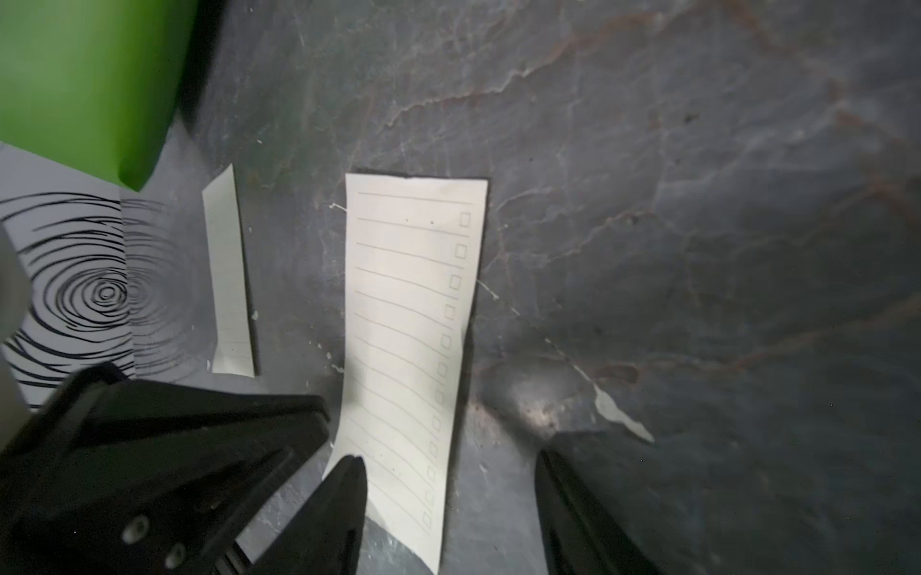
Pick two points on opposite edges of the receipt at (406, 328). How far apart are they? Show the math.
True size ≈ 14.2 cm
Edge pixels: (393, 535), (416, 178)
Apparent size = √((416 − 393)² + (535 − 178)²) = 358 px
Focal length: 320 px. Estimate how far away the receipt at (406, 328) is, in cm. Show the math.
Distance = focal length × true size / apparent size = 320 × 14.2 / 358 = 12.7 cm
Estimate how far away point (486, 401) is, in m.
0.11
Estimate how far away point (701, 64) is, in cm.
6.9
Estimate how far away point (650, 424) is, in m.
0.08
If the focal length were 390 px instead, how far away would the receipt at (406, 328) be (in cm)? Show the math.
Distance = focal length × true size / apparent size = 390 × 14.2 / 358 = 15.5 cm
